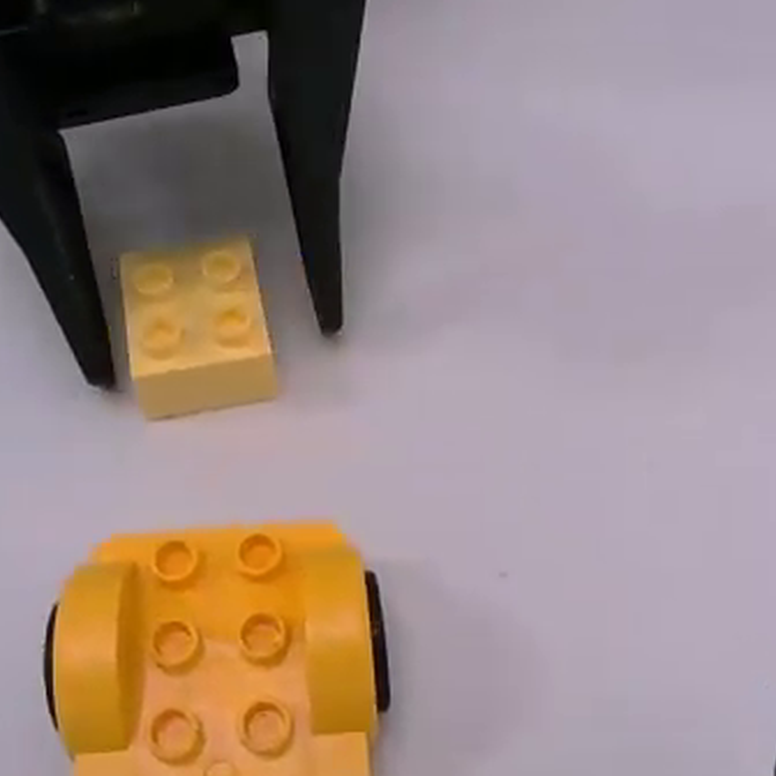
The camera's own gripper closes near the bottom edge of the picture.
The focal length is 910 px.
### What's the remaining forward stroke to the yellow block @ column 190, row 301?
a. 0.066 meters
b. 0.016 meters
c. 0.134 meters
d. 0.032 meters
c

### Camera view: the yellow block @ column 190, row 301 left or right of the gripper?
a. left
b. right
a

